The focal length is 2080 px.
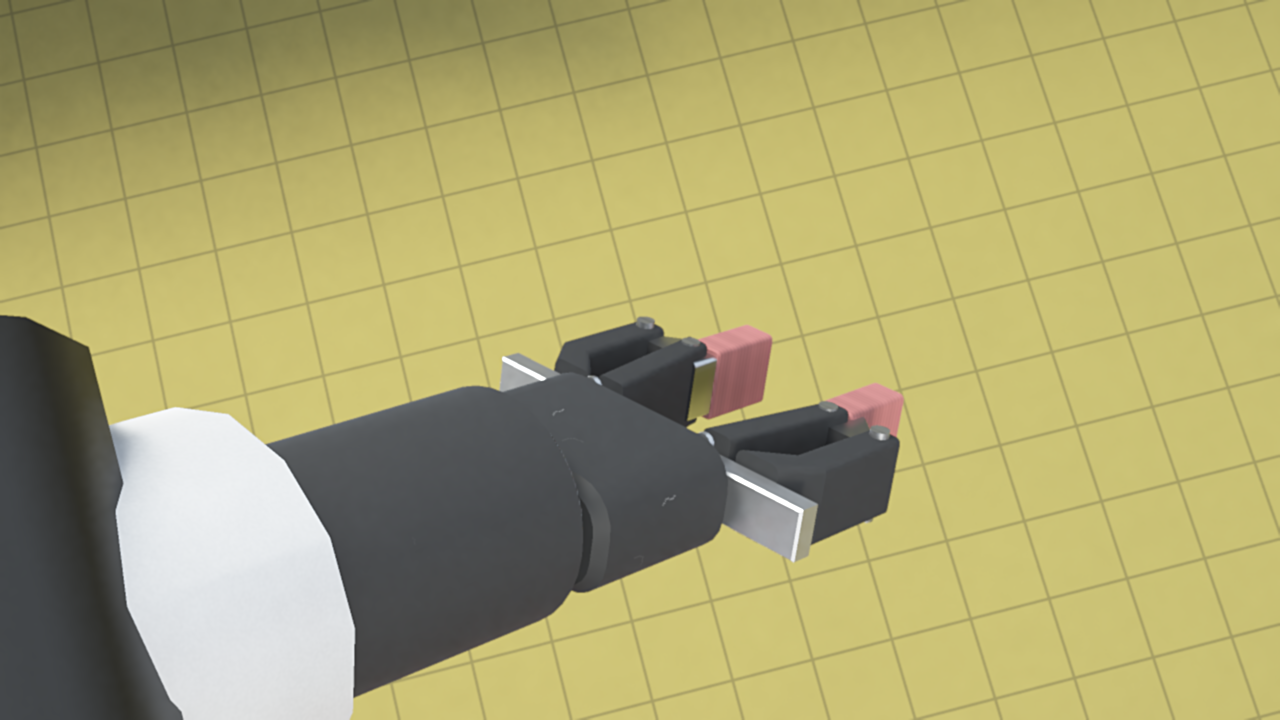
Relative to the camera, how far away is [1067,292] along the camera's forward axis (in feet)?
2.361

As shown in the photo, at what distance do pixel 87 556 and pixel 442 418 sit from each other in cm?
10.0

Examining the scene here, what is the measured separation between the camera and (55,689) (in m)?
0.307

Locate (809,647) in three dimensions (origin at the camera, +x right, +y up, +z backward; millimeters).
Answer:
(56, -95, -683)

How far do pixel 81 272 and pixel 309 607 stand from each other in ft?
1.315

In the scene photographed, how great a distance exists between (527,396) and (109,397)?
0.300 meters

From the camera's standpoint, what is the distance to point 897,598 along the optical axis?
27.08 inches

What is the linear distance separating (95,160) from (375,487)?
1.283 ft

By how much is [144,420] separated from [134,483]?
1.16 inches

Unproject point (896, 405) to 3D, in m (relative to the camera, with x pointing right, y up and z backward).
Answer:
(0.061, -0.011, -0.490)

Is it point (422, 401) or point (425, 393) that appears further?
point (425, 393)

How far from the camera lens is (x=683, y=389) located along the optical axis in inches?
19.58

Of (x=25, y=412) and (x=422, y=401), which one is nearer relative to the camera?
(x=25, y=412)

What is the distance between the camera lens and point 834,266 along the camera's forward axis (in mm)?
723

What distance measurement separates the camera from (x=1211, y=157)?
2.409ft

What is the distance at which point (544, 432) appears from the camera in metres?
0.416

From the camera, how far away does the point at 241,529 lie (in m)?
0.350

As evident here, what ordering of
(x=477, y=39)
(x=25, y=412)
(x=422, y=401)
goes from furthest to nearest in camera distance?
1. (x=477, y=39)
2. (x=422, y=401)
3. (x=25, y=412)

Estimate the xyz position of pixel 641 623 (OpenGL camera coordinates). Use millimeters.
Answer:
(1, -87, -686)

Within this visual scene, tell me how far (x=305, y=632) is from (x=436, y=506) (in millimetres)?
46

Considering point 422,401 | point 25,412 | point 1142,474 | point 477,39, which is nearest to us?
point 25,412

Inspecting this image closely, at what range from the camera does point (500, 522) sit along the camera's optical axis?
1.311ft

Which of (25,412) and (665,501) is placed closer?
(25,412)
